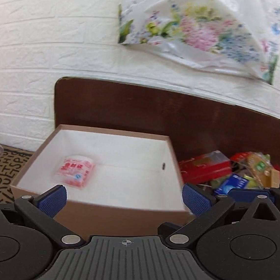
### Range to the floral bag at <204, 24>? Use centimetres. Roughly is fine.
About 36 cm

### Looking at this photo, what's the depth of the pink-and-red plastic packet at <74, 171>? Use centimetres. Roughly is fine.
About 45 cm

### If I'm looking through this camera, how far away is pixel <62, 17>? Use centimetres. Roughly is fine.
About 39 cm

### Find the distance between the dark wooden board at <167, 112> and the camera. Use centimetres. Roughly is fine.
About 49 cm

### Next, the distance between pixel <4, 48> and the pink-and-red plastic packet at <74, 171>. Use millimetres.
About 460 mm

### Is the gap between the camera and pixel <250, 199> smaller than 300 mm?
Yep

